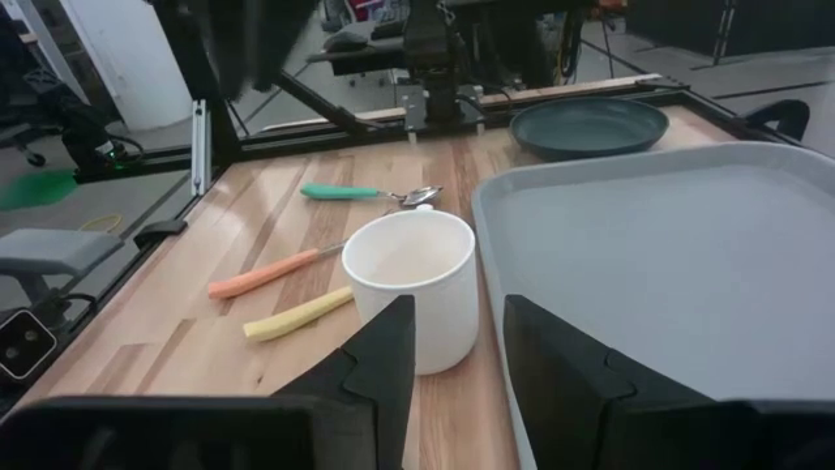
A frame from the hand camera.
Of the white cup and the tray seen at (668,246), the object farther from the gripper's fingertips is the tray.
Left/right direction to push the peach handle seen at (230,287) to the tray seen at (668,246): right.
